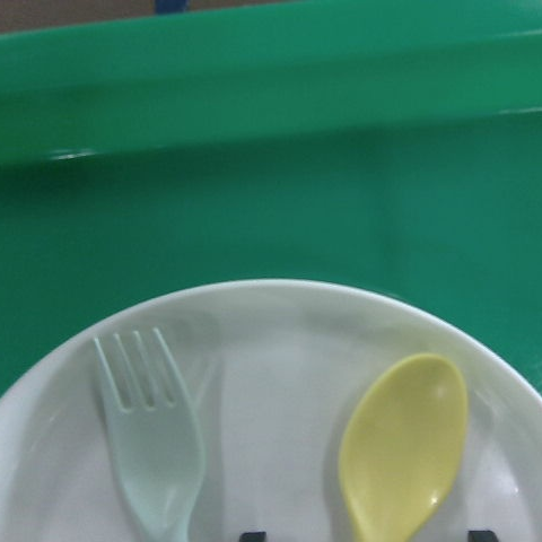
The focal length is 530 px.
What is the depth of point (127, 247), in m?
0.15
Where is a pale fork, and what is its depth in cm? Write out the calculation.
Location: (150, 452)
Endpoints: (109, 444), (199, 429)
Apparent span = sqrt((199 - 109)^2 + (444 - 429)^2) = 91 px
True span: about 2.5 cm
Depth = focal length * true span / apparent span = 530 * 2.5 / 91 = 14.6 cm
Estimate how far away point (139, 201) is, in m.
0.15
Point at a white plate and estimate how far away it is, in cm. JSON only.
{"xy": [295, 328], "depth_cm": 14.9}
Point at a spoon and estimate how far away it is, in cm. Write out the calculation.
Location: (407, 445)
Endpoints: (342, 436), (461, 462)
Apparent span = sqrt((461 - 342)^2 + (462 - 436)^2) = 122 px
True span: about 3.4 cm
Depth = focal length * true span / apparent span = 530 * 3.4 / 122 = 14.8 cm
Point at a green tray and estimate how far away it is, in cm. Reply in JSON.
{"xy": [306, 191], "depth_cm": 15.3}
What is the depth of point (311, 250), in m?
0.15
